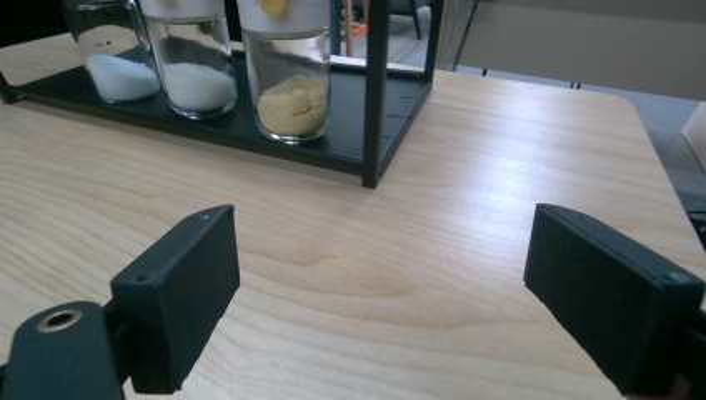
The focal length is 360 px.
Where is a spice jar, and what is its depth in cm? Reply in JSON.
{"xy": [283, 24], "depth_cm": 21.8}
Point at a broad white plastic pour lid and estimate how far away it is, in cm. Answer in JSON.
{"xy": [305, 17], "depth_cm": 21.9}
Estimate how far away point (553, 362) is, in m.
0.156
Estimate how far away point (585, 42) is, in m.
1.245
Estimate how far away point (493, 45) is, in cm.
136.5
